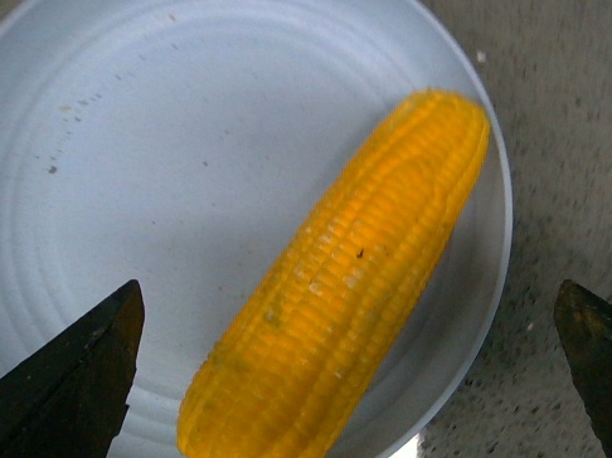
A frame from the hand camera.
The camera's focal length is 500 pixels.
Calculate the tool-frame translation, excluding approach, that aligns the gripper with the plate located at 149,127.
The sideways and vertical offset from the gripper's axis to the plate located at 149,127 is 7.4 centimeters left and 2.0 centimeters down.
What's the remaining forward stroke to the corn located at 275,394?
In the pointing direction, the distance still to close between the jaws and the corn located at 275,394 is 2.2 centimeters.
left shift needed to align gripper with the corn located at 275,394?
yes
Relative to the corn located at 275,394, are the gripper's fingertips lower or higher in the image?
In the image, the gripper's fingertips appear higher than the corn located at 275,394.
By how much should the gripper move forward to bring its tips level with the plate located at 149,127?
For the fingertips to be even with the plate located at 149,127, the arm must advance 12.6 centimeters.
